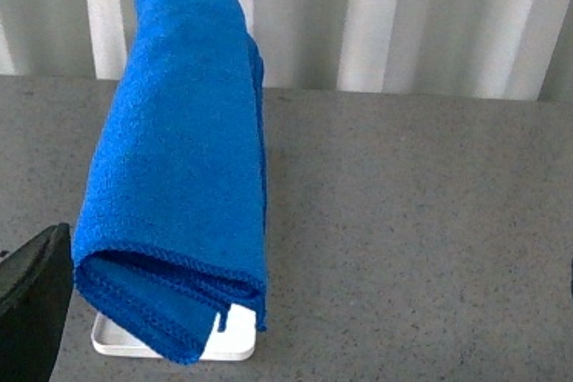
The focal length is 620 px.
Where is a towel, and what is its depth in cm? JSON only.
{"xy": [177, 160], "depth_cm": 32.4}
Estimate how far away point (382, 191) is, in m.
0.554
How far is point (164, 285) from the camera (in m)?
0.299
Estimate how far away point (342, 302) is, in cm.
44.1
